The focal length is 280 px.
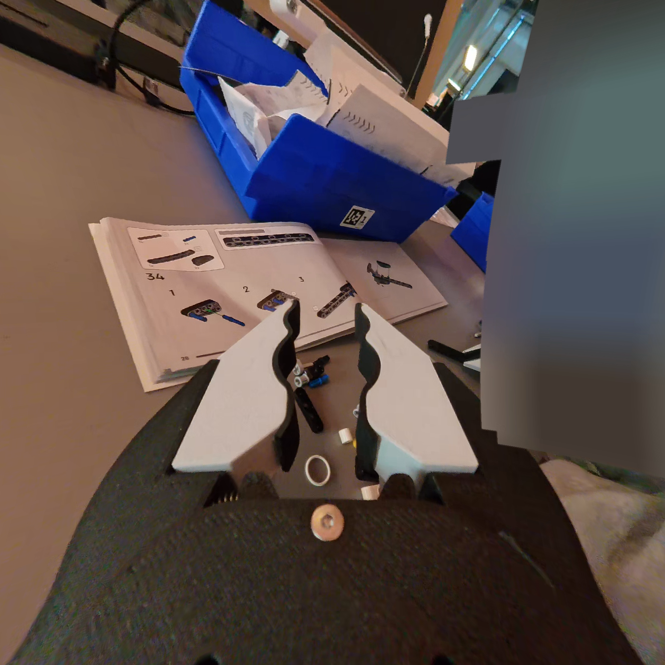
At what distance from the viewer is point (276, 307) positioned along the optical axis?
0.212 m

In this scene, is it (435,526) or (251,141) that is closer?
(435,526)

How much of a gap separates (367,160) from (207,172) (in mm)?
161

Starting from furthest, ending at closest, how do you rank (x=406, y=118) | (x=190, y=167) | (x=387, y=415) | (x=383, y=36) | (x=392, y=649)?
(x=383, y=36) → (x=190, y=167) → (x=406, y=118) → (x=387, y=415) → (x=392, y=649)

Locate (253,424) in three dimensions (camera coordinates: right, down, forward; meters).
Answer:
(-0.020, 0.024, 0.072)

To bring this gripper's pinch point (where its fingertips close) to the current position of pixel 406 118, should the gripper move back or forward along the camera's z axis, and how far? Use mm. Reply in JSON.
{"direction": "forward", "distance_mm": 89}

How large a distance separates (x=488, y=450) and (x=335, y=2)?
479 millimetres

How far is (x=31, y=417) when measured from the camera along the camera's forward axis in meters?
0.115

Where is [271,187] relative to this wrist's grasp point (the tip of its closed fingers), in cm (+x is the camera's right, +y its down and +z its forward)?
(-5.4, -11.4, 9.4)

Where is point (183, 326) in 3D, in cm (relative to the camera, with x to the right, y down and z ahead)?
(-8.8, -0.4, 16.4)

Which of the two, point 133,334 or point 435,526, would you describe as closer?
point 435,526

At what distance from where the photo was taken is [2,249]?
0.145 m

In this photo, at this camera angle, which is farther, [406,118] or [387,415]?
[406,118]

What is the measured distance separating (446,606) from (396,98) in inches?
13.59

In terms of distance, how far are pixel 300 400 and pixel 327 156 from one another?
207 mm

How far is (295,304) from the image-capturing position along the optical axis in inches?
5.16

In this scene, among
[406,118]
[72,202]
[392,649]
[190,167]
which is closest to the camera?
[392,649]

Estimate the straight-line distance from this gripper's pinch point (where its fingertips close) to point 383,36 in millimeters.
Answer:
437

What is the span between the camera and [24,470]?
0.105 meters

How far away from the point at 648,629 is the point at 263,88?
1.599 ft

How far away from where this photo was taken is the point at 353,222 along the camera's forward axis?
346 millimetres

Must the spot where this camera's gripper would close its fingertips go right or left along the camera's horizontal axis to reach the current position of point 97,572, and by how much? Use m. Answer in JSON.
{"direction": "left", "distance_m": 0.040}

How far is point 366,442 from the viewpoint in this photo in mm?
78

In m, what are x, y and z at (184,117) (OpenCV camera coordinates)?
(-0.173, -0.251, 0.325)

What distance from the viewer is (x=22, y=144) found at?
7.43 inches

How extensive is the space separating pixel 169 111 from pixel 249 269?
0.251 meters

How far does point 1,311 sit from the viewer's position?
0.426ft
